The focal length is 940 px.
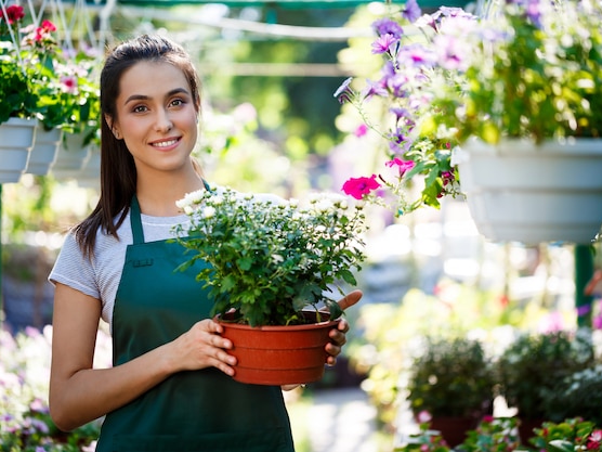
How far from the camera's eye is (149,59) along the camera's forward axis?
216cm

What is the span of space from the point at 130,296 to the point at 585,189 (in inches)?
46.0

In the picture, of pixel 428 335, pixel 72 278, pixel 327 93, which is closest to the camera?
pixel 72 278

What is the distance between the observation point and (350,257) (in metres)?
1.82

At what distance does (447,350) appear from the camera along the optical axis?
165 inches

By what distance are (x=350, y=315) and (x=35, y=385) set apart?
16.1ft

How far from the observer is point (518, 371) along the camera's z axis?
395 centimetres

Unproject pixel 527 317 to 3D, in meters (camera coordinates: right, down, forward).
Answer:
(1.42, 0.57, 5.88)

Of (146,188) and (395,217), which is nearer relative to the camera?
(395,217)

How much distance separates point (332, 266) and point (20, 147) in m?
0.92

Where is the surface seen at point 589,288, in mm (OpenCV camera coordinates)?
(1354, 295, 4418)

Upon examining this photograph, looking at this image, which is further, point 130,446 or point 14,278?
point 14,278

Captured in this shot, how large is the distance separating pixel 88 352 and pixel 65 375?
0.07 m

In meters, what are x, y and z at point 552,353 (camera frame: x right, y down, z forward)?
(1.06, 0.54, 3.97)

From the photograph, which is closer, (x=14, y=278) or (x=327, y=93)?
(x=14, y=278)

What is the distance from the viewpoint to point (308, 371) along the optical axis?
1804 millimetres

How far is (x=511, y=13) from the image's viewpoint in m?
1.28

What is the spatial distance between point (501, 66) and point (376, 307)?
571cm

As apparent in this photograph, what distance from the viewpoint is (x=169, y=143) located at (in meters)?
2.11

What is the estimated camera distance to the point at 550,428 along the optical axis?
107 inches

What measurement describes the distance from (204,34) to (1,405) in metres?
5.57

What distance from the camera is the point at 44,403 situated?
11.3ft

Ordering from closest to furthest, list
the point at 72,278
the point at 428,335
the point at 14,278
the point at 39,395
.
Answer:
the point at 72,278 < the point at 39,395 < the point at 428,335 < the point at 14,278
